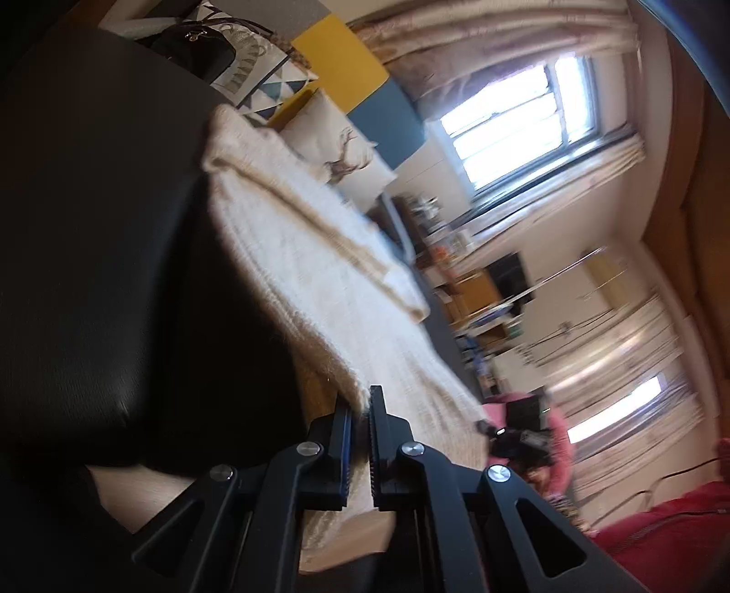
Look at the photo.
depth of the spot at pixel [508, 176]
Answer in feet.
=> 5.4ft
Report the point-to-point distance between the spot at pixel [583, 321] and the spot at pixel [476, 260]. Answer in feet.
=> 5.8ft
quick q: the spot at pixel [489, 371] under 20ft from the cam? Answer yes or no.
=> yes
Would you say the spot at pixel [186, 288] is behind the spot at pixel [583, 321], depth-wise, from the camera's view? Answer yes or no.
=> no
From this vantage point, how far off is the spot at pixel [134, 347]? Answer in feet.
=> 0.4ft
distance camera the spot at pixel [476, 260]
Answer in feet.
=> 6.0ft
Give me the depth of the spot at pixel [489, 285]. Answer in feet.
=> 7.5ft
